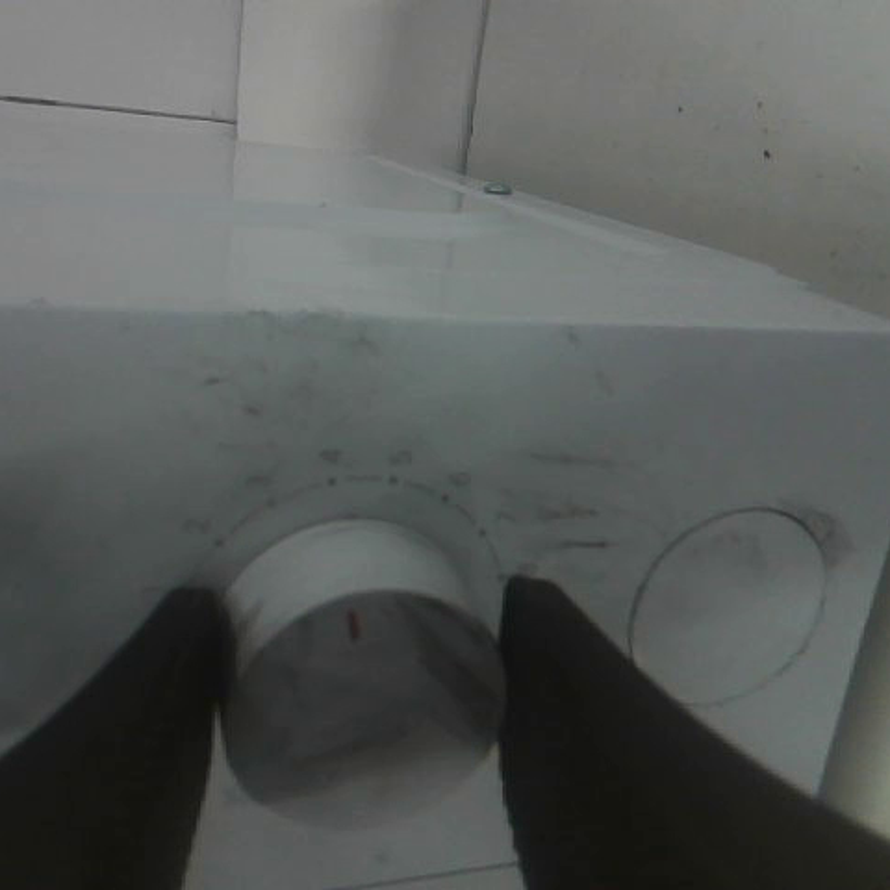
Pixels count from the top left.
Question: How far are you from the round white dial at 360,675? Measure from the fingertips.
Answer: 8mm.

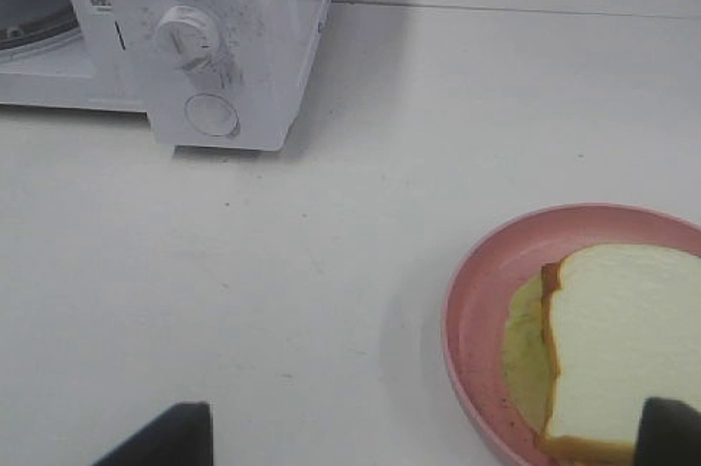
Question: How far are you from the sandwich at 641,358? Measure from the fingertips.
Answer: 273mm.

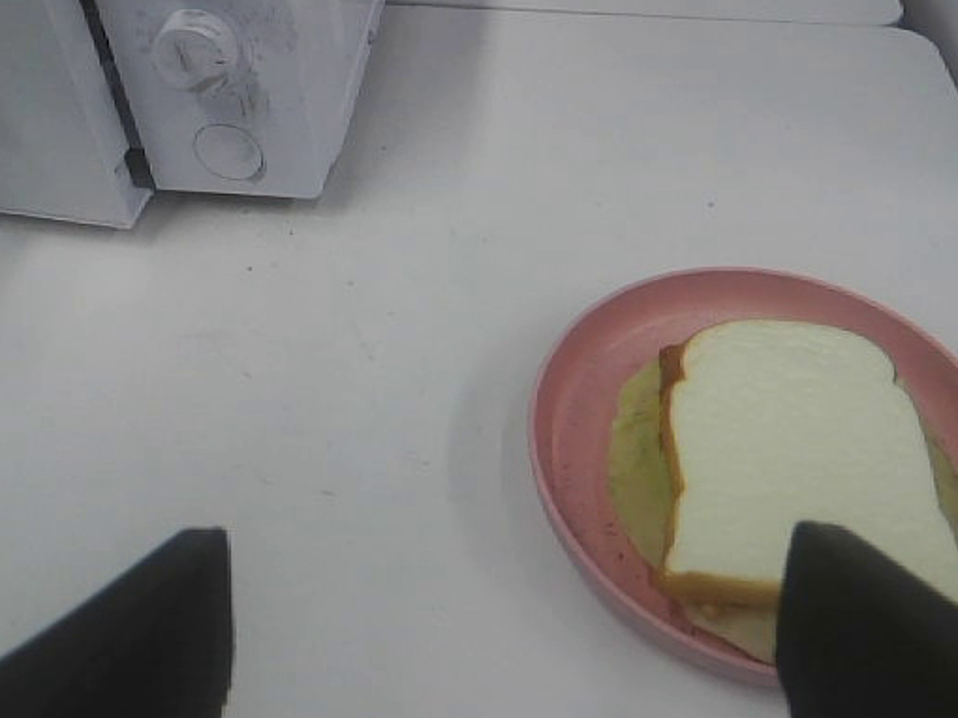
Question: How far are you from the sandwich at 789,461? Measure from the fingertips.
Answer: 276mm.

